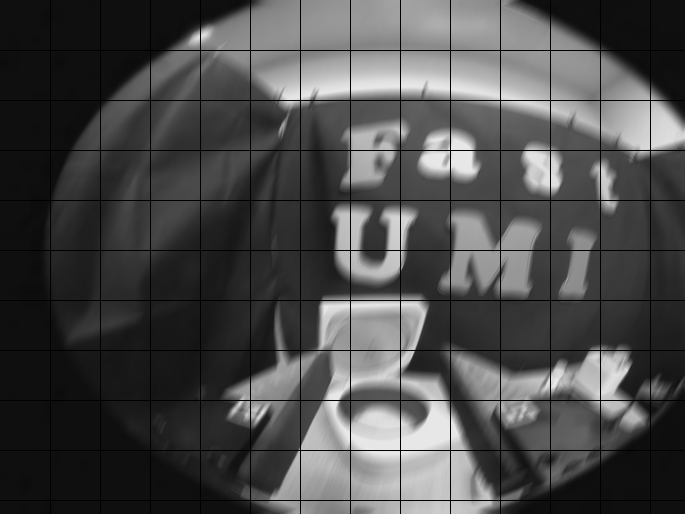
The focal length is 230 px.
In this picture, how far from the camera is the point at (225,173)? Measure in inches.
roughly 27.6 in
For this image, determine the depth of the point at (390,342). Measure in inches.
roughly 19.3 in
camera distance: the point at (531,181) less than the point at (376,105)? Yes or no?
yes
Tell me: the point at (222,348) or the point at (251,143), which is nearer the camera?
the point at (222,348)
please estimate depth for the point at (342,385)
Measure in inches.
roughly 26.4 in
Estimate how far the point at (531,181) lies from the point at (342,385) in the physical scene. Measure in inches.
roughly 44.2 in
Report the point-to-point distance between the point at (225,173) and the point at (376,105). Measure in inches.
roughly 28.8 in
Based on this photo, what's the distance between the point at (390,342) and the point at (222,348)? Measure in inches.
roughly 23.7 in
